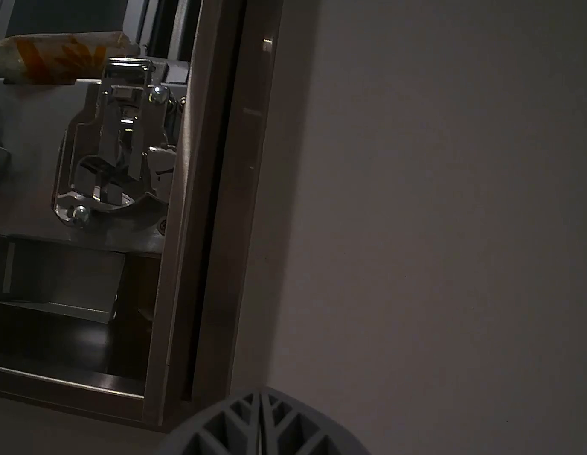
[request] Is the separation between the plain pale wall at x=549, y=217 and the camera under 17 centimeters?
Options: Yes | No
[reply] No
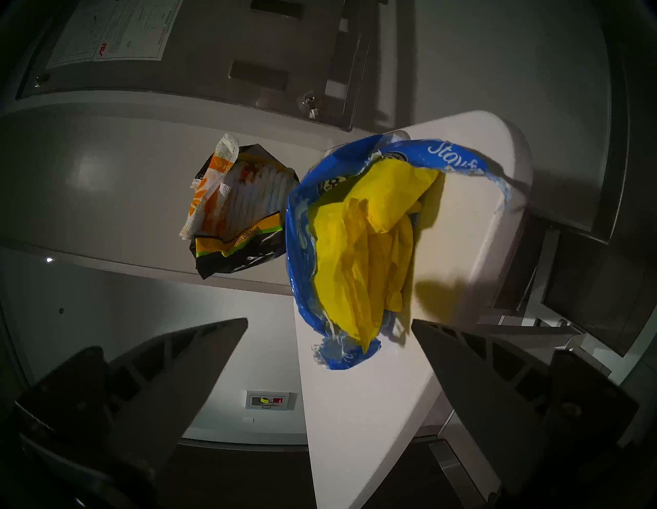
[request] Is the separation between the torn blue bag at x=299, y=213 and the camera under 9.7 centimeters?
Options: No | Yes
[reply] No
